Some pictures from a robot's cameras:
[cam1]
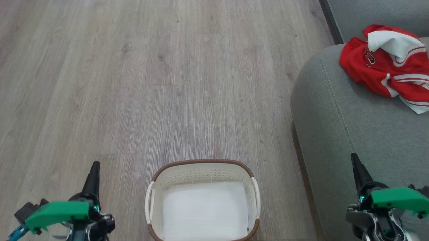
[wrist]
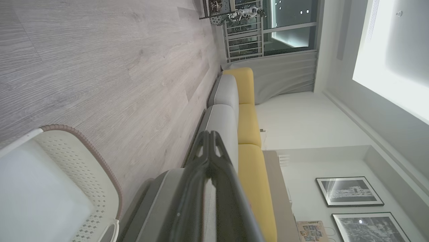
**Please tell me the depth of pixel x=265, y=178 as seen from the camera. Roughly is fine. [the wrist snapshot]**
approx. 6 feet

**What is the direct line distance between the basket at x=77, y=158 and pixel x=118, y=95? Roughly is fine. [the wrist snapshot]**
approx. 1 foot

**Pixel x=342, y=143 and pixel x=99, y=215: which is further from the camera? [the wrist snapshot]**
pixel x=342, y=143

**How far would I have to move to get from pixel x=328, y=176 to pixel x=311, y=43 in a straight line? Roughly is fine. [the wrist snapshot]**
approx. 9 feet

